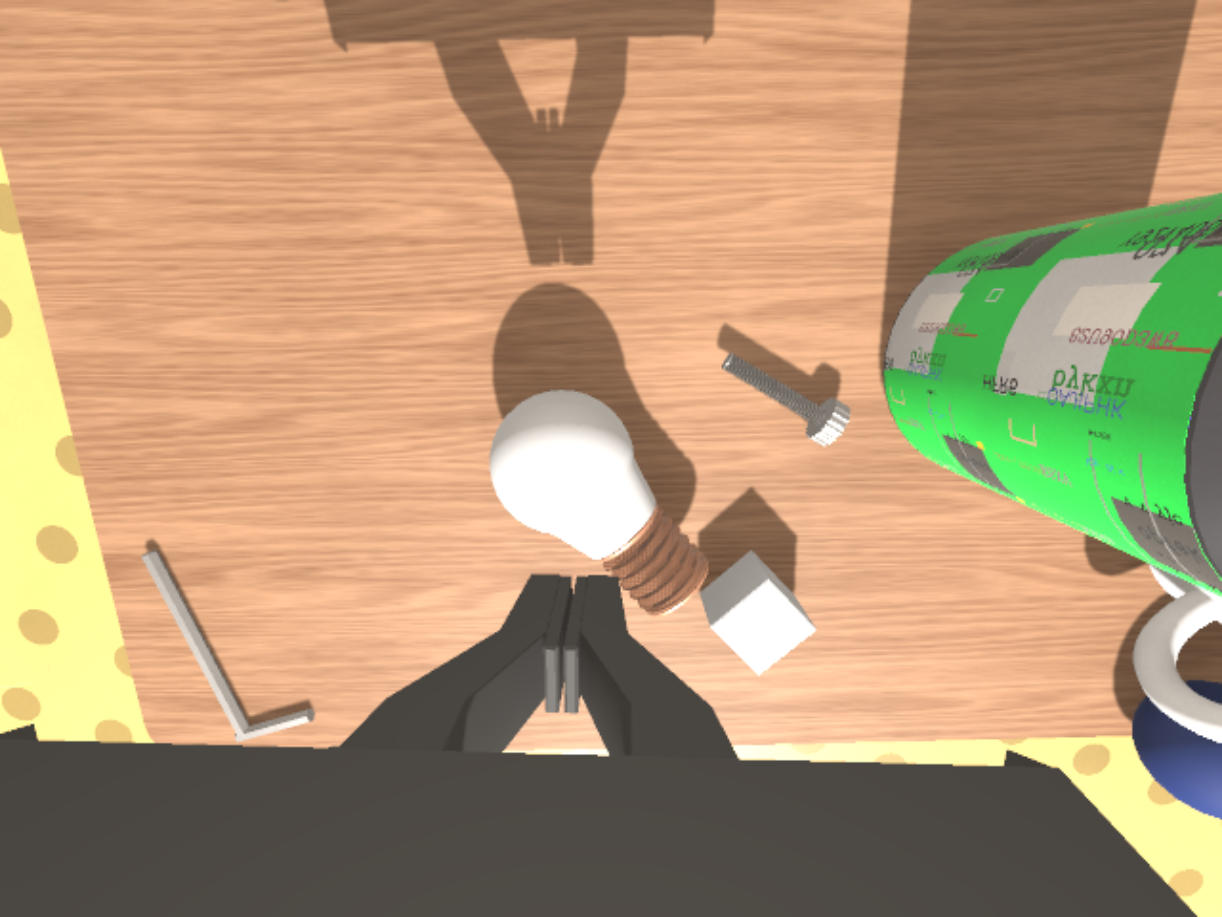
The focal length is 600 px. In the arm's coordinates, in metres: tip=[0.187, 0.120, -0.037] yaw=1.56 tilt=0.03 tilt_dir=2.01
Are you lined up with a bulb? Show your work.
Bulb: pixel (592, 495)
Going straight down, the gripper lands at: (583, 531)
Gap right in the image ≈ 0.003 m
Gap up in the image ≈ 0.012 m
Image right, in the arm's axes = (cos(yaw), sin(yaw)) = (cos(1.56), sin(1.56)) = (0.011, 1.000)
Image up, in the arm's axes = (-sin(yaw), cos(yaw)) = (-1.000, 0.011)
Move = gap right × image right + gap up × image up = 0.003 × (0.011, 1.000) + 0.012 × (-1.000, 0.011) = (-0.012, 0.003) m
Goal = tip + move = (0.187, 0.120) + (-0.012, 0.003) = (0.175, 0.123) m
Distance to move = √((-0.012)² + 0.003²) = 0.012 m
Lined up (within 0.02 m)? 0.012 < 0.02, so yes
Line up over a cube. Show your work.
Cube: pixel (755, 614)
Going straight down, the gripper lands at: (583, 531)
Gap right in the image ≈ 0.053 m
Gap up in the image ≈ -0.030 m
Image right, in the arm's axes = (cos(yaw), sin(yaw)) = (cos(1.56), sin(1.56)) = (0.011, 1.000)
Image up, in the arm's axes = (-sin(yaw), cos(yaw)) = (-1.000, 0.011)
Move = gap right × image right + gap up × image up = 0.053 × (0.011, 1.000) + (-0.030) × (-1.000, 0.011) = (0.031, 0.053) m
Goal = tip + move = (0.187, 0.120) + (0.031, 0.053) = (0.218, 0.173) m
Distance to move = √(0.031² + 0.053²) = 0.061 m
Lined up before the move (within 0.02 m)? 0.061 ≥ 0.02, so no
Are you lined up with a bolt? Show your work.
Bolt: pixel (820, 415)
Going straight down, the gripper lands at: (583, 531)
Gap right in the image ≈ 0.073 m
Gap up in the image ≈ 0.030 m
Image right, in the arm's axes = (cos(yaw), sin(yaw)) = (cos(1.56), sin(1.56)) = (0.011, 1.000)
Image up, in the arm's axes = (-sin(yaw), cos(yaw)) = (-1.000, 0.011)
Move = gap right × image right + gap up × image up = 0.073 × (0.011, 1.000) + 0.030 × (-1.000, 0.011) = (-0.029, 0.073) m
Goal = tip + move = (0.187, 0.120) + (-0.029, 0.073) = (0.158, 0.193) m
Distance to move = √((-0.029)² + 0.073²) = 0.079 m
Lined up (within 0.02 m)? 0.079 ≥ 0.02, so no
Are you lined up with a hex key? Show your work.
Hex key: pixel (209, 660)
Going straight down, the gripper lands at: (583, 531)
Gap right in the image ≈ -0.133 m
Gap up in the image ≈ -0.062 m
Image right, in the arm's axes = (cos(yaw), sin(yaw)) = (cos(1.56), sin(1.56)) = (0.011, 1.000)
Image up, in the arm's axes = (-sin(yaw), cos(yaw)) = (-1.000, 0.011)
Move = gap right × image right + gap up × image up = -0.133 × (0.011, 1.000) + (-0.062) × (-1.000, 0.011) = (0.061, -0.134) m
Goal = tip + move = (0.187, 0.120) + (0.061, -0.134) = (0.248, -0.014) m
Distance to move = √(0.061² + (-0.134)²) = 0.147 m
Lined up (within 0.02 m)? 0.147 ≥ 0.02, so no
